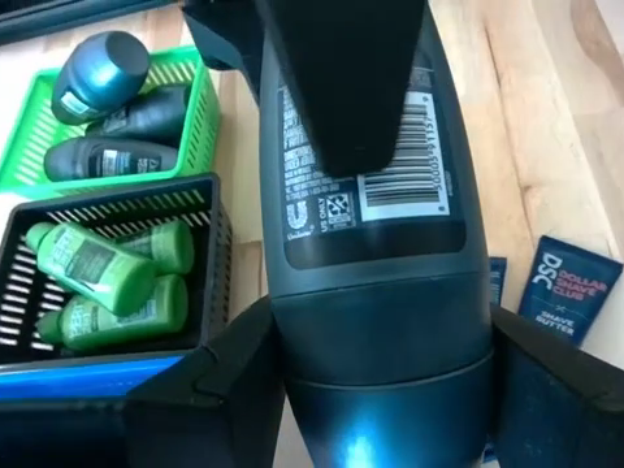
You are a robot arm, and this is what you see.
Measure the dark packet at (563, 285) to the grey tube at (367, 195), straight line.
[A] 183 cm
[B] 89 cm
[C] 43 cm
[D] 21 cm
D
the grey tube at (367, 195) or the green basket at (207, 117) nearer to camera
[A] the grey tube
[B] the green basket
A
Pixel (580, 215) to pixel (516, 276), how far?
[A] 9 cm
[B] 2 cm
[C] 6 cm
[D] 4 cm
C
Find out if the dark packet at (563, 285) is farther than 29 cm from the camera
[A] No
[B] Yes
A
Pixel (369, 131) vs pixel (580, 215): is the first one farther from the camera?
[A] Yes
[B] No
B
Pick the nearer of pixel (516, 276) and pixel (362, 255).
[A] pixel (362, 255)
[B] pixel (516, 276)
A
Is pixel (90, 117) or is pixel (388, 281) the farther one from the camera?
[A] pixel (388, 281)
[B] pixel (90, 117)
B
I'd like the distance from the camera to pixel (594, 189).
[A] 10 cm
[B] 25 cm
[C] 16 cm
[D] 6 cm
B
